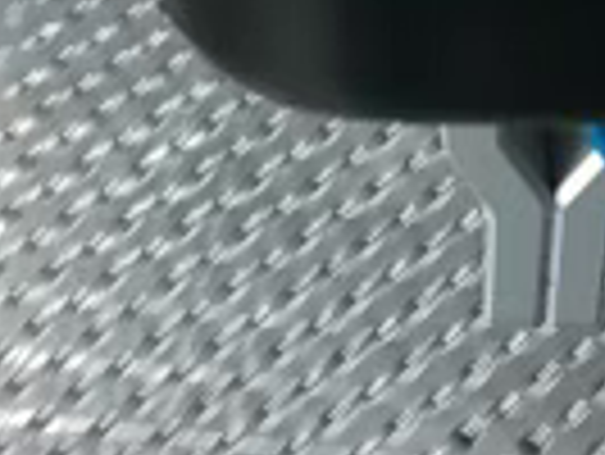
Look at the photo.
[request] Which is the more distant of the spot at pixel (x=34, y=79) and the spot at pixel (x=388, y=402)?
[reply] The spot at pixel (x=34, y=79) lies farther out.
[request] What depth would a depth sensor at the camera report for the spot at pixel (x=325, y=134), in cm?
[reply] Close to 45.7 cm.
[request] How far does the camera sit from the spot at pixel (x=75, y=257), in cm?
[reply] Approximately 45.3 cm.
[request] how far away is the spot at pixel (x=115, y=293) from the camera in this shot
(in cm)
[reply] Maybe 44.4 cm.
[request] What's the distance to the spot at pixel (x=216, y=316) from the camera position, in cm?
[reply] Around 43.3 cm.
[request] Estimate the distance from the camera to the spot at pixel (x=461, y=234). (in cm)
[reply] The spot at pixel (x=461, y=234) sits about 42.7 cm away.
